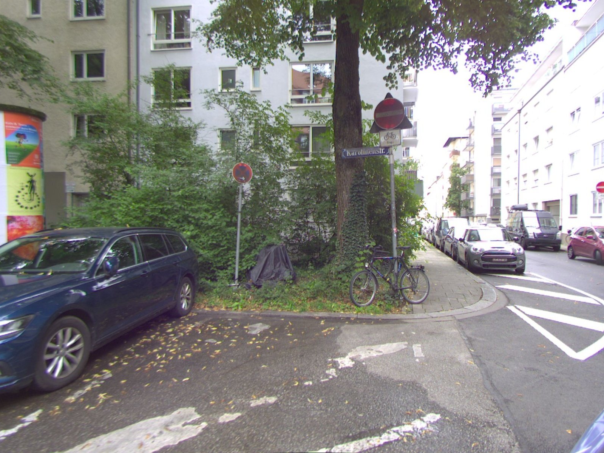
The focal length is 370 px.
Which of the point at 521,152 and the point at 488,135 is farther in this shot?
the point at 488,135

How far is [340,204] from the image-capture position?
774 cm

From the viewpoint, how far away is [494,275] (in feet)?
35.2

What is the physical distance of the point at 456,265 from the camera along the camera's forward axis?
1212cm

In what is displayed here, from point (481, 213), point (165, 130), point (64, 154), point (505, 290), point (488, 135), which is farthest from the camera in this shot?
point (481, 213)

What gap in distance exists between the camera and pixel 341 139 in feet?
25.2

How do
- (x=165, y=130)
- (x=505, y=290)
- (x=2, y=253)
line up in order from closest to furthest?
(x=2, y=253), (x=505, y=290), (x=165, y=130)

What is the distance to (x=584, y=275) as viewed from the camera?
401 inches

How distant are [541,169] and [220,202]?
31655 mm

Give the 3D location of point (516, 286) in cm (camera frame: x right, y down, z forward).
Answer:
(509, 137, 872)

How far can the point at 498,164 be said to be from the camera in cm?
5005

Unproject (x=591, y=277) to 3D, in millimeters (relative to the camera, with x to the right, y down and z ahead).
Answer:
(7882, 1339, 9926)

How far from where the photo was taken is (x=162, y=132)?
420 inches

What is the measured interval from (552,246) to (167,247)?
80.8 feet

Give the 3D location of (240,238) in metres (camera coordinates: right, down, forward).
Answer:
(-1.23, 0.23, 7.57)

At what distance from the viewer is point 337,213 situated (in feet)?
25.8

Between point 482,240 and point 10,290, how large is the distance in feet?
39.9

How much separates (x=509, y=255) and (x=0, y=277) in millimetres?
11694

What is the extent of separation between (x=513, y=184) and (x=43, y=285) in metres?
44.2

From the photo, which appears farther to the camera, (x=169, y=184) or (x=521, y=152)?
(x=521, y=152)

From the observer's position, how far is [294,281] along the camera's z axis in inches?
304

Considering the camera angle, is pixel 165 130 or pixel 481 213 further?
pixel 481 213

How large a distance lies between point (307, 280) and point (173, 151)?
555cm
